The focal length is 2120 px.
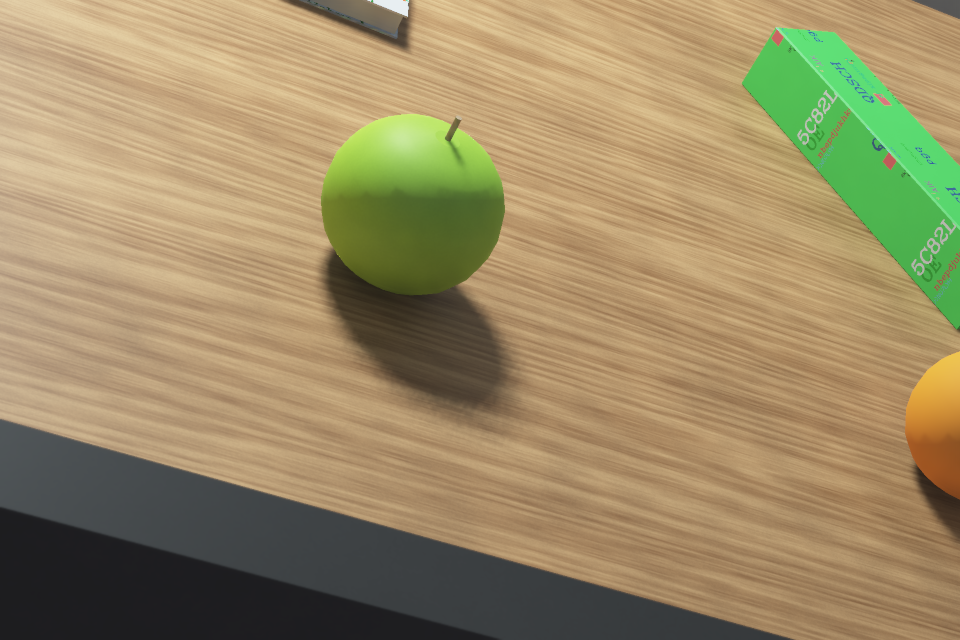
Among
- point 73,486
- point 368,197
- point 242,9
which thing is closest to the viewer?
point 73,486

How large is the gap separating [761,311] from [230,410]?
292 millimetres

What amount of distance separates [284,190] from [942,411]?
0.275 meters

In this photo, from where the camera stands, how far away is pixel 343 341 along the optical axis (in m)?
0.771

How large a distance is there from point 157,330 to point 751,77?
1.465ft

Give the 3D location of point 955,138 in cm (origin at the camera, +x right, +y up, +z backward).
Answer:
(25.8, 9.8, -114.9)

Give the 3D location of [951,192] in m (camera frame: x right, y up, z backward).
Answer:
(0.223, 0.060, -1.004)

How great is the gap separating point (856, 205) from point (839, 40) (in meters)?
0.105

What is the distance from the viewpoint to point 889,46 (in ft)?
3.962

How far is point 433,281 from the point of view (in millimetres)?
783

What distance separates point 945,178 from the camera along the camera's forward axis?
1013 mm

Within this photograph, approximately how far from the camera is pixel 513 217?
2.912ft

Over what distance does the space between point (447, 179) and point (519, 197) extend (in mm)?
136

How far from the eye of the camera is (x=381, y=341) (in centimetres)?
78.1

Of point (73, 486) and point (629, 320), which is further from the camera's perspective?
point (629, 320)

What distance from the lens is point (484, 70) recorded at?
0.975m

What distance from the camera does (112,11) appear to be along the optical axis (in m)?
0.874

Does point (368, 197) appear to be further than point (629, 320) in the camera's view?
No

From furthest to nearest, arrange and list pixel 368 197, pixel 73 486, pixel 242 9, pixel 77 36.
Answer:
pixel 242 9 > pixel 77 36 > pixel 368 197 > pixel 73 486

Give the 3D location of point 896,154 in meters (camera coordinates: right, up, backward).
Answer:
(0.198, 0.079, -1.009)

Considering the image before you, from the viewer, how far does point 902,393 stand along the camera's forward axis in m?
0.917

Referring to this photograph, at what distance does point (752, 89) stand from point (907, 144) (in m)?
0.092

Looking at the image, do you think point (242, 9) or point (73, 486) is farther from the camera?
point (242, 9)
